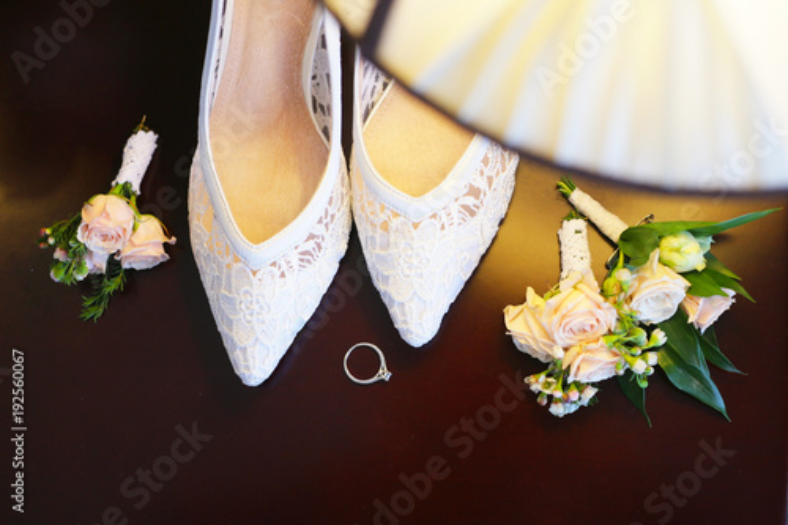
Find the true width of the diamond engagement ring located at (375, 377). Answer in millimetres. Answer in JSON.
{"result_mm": 22}
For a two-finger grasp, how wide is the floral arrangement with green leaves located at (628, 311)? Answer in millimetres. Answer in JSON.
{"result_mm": 135}
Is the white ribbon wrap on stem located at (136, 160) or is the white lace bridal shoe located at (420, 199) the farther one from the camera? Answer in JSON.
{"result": "white ribbon wrap on stem"}
